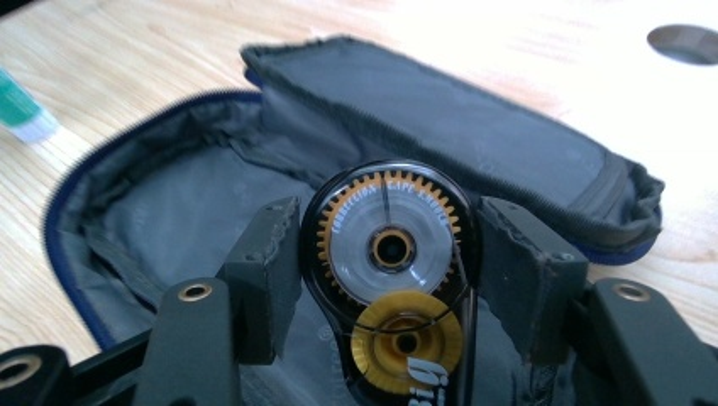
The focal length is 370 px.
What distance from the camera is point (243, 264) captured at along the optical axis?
0.067 m

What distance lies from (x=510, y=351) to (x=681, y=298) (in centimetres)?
7.9

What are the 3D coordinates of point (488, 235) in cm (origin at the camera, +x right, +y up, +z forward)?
(3.1, -0.8, 8.8)

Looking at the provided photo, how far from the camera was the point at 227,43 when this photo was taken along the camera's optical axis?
30.0 cm

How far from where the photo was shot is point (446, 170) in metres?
0.140

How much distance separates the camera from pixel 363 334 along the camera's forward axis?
0.093m

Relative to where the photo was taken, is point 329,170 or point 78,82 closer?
point 329,170

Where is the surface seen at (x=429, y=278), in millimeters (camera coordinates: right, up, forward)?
(18, -19, 91)

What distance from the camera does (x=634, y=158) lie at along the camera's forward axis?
0.635ft

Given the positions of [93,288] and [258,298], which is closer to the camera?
[258,298]

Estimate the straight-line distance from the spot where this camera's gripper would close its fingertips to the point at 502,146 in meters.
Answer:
0.072

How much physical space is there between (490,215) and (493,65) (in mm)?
199

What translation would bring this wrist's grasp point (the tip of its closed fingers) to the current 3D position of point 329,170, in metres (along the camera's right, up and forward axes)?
(-0.024, 0.023, 0.075)

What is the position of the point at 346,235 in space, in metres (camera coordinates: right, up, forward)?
(-0.003, -0.008, 0.092)

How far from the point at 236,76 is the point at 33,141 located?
0.470ft

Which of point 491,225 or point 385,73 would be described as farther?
point 385,73

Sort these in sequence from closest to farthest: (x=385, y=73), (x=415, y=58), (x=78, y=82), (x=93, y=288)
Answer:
(x=93, y=288) < (x=385, y=73) < (x=415, y=58) < (x=78, y=82)

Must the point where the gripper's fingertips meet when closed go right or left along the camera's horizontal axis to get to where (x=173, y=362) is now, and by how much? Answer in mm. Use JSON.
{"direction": "left", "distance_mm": 34}

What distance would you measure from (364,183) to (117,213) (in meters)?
0.148

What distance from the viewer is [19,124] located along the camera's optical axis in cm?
24.0

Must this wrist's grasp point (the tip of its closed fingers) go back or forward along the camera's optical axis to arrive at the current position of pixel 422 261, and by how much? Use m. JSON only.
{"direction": "back", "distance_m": 0.021}

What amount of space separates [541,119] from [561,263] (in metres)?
0.146

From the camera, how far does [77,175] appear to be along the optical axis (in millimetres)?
162

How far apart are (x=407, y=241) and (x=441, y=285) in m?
0.014

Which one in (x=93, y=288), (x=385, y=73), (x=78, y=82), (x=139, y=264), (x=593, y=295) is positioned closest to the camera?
(x=593, y=295)

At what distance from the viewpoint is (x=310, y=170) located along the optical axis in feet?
0.635

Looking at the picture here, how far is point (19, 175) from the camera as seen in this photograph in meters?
0.233
